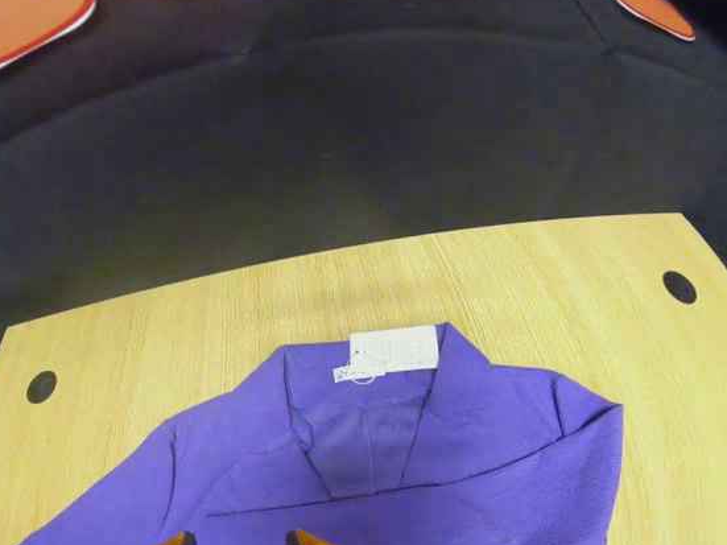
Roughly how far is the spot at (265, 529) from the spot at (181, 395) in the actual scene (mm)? around 193 mm
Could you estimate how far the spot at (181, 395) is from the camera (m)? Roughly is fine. around 0.39 m
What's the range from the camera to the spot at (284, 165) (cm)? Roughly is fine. around 38 cm
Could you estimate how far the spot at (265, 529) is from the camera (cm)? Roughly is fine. around 27 cm
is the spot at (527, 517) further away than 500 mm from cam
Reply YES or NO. NO
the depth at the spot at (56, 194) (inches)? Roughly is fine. around 13 in
